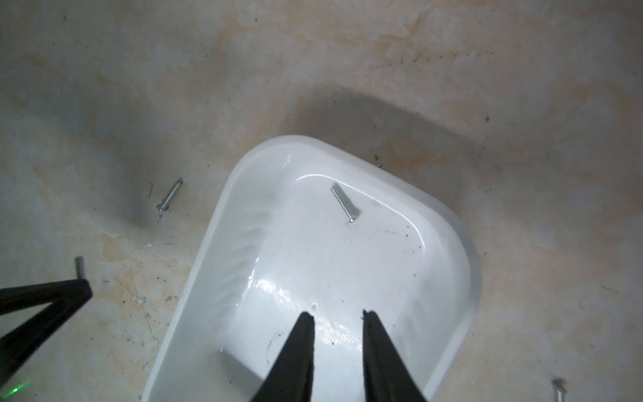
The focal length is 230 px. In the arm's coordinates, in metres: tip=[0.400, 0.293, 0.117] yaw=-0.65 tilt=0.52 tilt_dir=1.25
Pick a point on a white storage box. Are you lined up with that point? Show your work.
White storage box: pixel (348, 271)
Where the gripper would land: (348, 264)
Offset right in the picture: about 0.000 m
Offset up in the picture: about -0.005 m
Picture right, in the arm's axes = (cos(yaw), sin(yaw)) = (cos(-0.65), sin(-0.65)) = (0.796, -0.605)
Picture up, in the arm's axes = (-sin(yaw), cos(yaw)) = (0.605, 0.796)
Move = offset right * picture right + offset up * picture up = 0.000 * (0.796, -0.605) + (-0.005) * (0.605, 0.796) = (-0.003, -0.004) m
Goal = tip + move = (0.400, 0.293) + (-0.003, -0.004) = (0.397, 0.289) m
Length of the move = sqrt((-0.003)^2 + (-0.004)^2) = 0.005 m
Lined up (within 0.02 m)? 0.005 < 0.02, so yes
